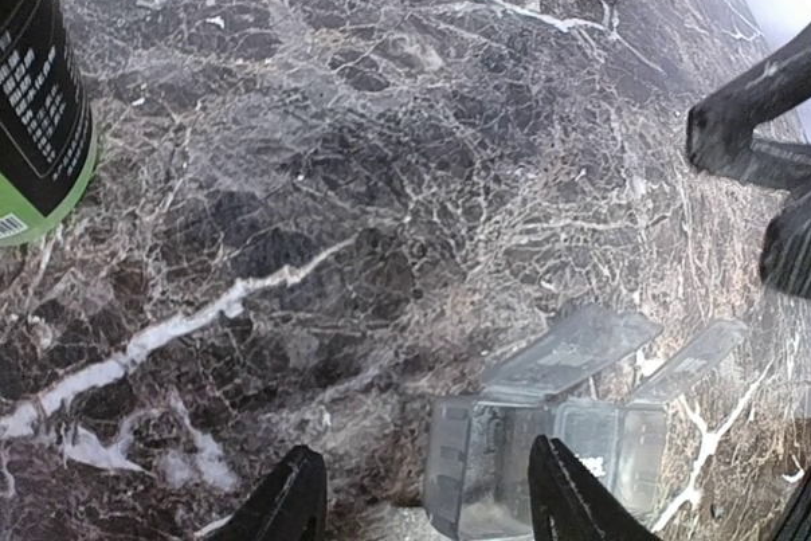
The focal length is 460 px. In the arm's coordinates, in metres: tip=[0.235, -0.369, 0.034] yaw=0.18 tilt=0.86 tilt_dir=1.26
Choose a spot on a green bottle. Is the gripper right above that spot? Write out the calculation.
Green bottle: pixel (46, 118)
Going straight down, the gripper lands at: (387, 449)
Offset right in the image ~ -0.083 m
Offset up in the image ~ 0.060 m
Image right, in the arm's axes = (cos(yaw), sin(yaw)) = (cos(0.18), sin(0.18)) = (0.984, 0.179)
Image up, in the arm's axes = (-sin(yaw), cos(yaw)) = (-0.179, 0.984)
Move = offset right * image right + offset up * image up = -0.083 * (0.984, 0.179) + 0.060 * (-0.179, 0.984) = (-0.092, 0.044) m
Goal = tip + move = (0.235, -0.369) + (-0.092, 0.044) = (0.143, -0.325) m
Length of the move = sqrt((-0.092)**2 + 0.044**2) = 0.102 m
Lined up (within 0.02 m)? 0.102 >= 0.02, so no
